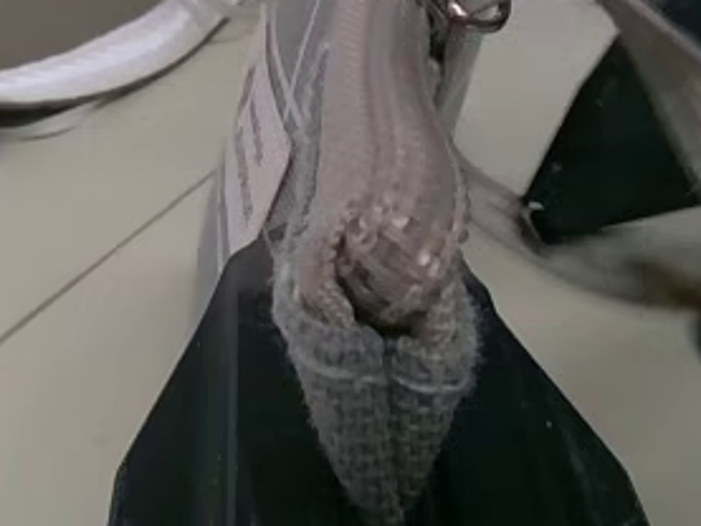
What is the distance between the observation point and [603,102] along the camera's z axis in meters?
0.130

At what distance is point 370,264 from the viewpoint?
0.064 m

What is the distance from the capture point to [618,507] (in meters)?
0.064

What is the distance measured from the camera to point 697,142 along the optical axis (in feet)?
0.344

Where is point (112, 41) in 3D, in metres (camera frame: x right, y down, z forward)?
(-0.100, -0.093, 0.406)

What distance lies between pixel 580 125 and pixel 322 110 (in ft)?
0.190

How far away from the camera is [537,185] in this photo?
0.135 m

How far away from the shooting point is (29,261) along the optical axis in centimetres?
31.6

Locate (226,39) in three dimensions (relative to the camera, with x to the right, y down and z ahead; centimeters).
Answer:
(-5.8, -10.4, 45.5)

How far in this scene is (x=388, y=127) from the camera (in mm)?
74

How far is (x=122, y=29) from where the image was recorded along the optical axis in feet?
1.345

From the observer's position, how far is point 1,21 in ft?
1.280

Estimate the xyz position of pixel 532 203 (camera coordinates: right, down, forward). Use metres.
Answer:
(0.024, -0.008, 0.136)
